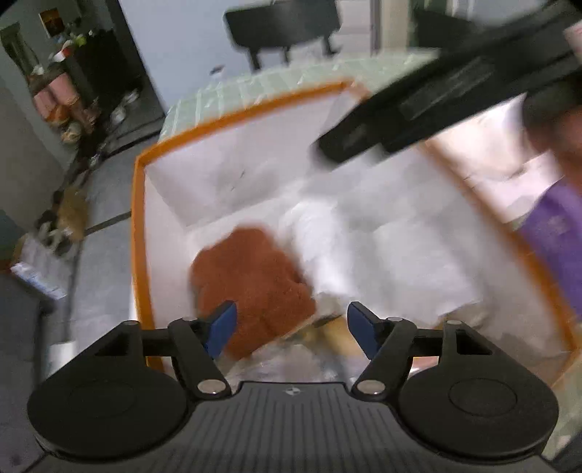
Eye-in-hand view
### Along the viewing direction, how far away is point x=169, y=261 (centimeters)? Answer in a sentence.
In this image, the depth of point x=169, y=261 is roughly 20.7 cm.

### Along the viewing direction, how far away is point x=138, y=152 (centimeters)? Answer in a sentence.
In this image, the depth of point x=138, y=152 is roughly 176.8 cm.

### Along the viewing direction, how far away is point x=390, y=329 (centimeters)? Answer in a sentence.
In this image, the depth of point x=390, y=329 is roughly 9.7 cm.

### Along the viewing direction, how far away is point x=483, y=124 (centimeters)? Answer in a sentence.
In this image, the depth of point x=483, y=124 is roughly 34.8 cm.

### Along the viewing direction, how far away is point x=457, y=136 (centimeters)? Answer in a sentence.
In this image, the depth of point x=457, y=136 is roughly 33.6 cm.

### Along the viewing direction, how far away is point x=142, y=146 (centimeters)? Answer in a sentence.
In this image, the depth of point x=142, y=146 is roughly 181.1 cm.

